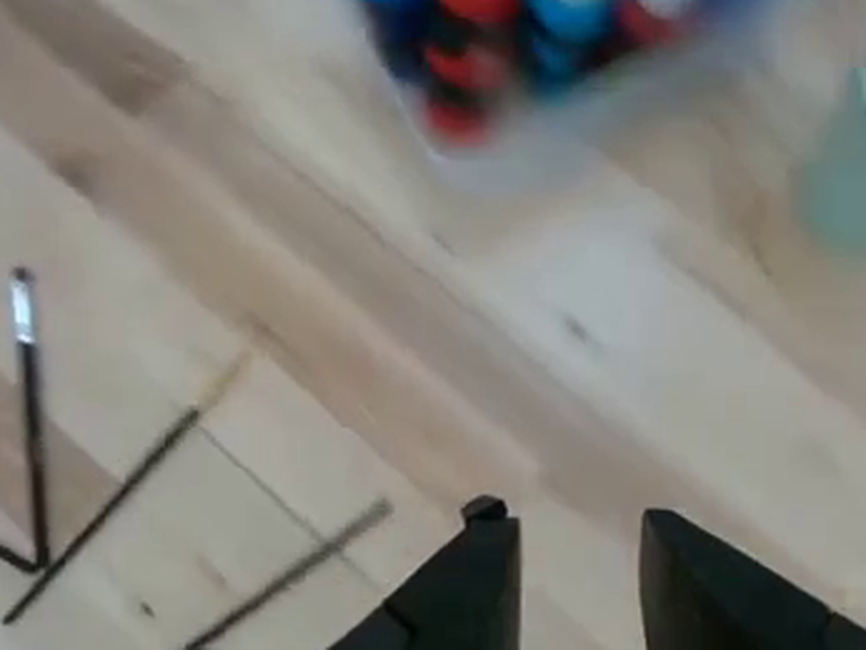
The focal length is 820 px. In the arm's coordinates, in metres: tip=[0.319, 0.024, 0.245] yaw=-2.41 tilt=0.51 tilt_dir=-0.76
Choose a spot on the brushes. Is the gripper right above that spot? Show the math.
Brushes: pixel (31, 448)
Where the gripper would land: (558, 528)
Offset right in the image ≈ -0.243 m
Offset up in the image ≈ 0.037 m
Image right, in the arm's axes = (cos(yaw), sin(yaw)) = (cos(-2.41), sin(-2.41)) = (-0.744, -0.668)
Image up, in the arm's axes = (-sin(yaw), cos(yaw)) = (0.668, -0.744)
Move = offset right * image right + offset up * image up = -0.243 * (-0.744, -0.668) + 0.037 * (0.668, -0.744) = (0.206, 0.135) m
Goal = tip + move = (0.319, 0.024) + (0.206, 0.135) = (0.525, 0.159) m
Length of the move = sqrt(0.206^2 + 0.135^2) = 0.246 m
Lined up (within 0.02 m)? 0.246 >= 0.02, so no
